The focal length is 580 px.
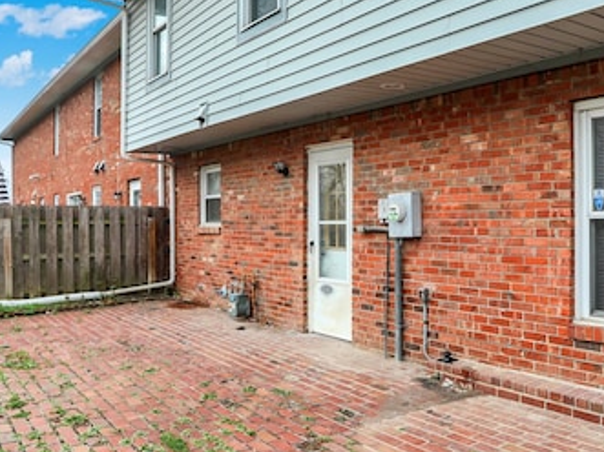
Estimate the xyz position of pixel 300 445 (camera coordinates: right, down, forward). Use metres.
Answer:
(0.00, 1.37, 3.63)

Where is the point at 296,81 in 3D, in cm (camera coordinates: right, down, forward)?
(-3, -145, 589)

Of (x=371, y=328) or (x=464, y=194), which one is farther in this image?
(x=371, y=328)

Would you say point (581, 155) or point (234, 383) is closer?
point (581, 155)

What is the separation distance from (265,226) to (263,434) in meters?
4.43

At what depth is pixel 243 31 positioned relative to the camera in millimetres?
7001

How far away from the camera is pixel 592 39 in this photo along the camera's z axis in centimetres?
362

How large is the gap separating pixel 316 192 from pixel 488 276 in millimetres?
2947

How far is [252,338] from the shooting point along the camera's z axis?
277 inches

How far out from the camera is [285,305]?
7.63 meters

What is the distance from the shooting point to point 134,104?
10.5 meters

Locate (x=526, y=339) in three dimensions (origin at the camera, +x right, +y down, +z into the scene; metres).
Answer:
(1.77, 0.90, 4.35)

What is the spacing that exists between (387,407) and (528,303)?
4.45ft

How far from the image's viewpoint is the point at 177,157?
11.0 m

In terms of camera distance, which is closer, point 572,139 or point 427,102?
point 572,139

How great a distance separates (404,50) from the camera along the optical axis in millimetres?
4471

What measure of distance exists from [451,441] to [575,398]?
39.0 inches

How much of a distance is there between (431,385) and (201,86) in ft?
16.9

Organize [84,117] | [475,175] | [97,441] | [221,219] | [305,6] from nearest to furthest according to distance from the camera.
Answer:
[97,441] < [475,175] < [305,6] < [221,219] < [84,117]

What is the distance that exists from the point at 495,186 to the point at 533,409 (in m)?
1.77

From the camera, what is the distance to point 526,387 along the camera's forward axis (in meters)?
4.12

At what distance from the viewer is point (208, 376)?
5.39 meters

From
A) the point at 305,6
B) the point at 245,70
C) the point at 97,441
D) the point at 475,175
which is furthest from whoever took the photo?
the point at 245,70
